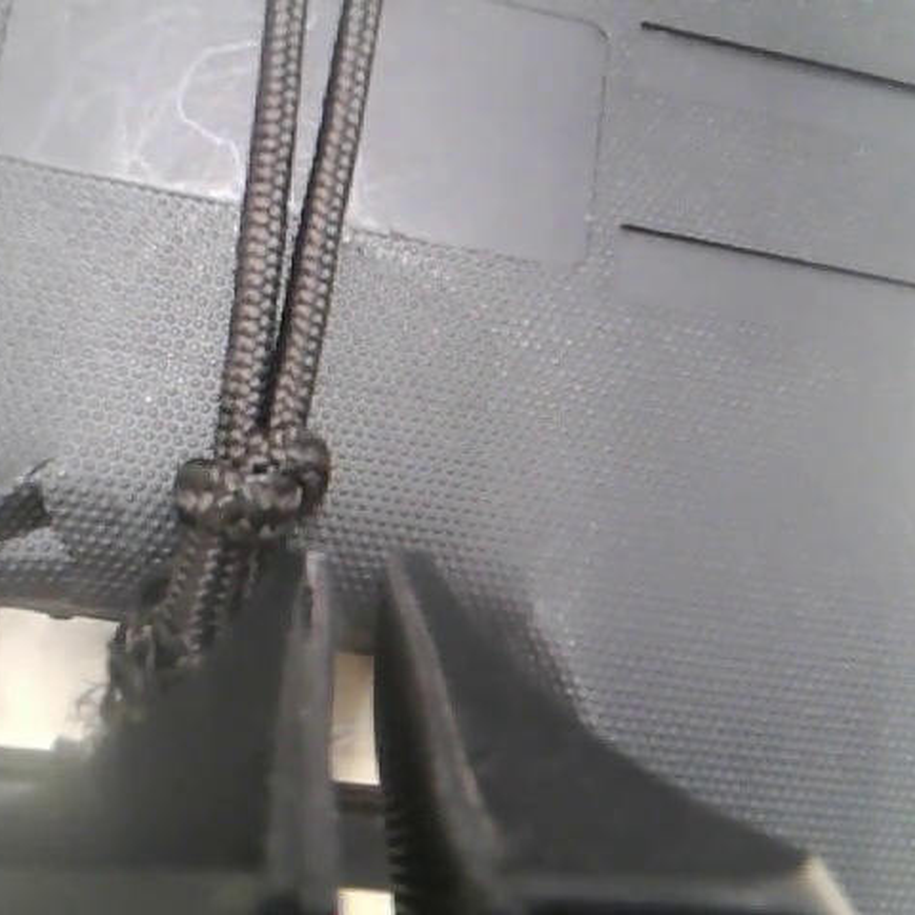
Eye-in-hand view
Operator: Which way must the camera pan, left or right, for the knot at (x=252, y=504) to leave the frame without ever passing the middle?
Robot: right
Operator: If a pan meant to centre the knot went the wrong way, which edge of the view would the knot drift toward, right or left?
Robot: left
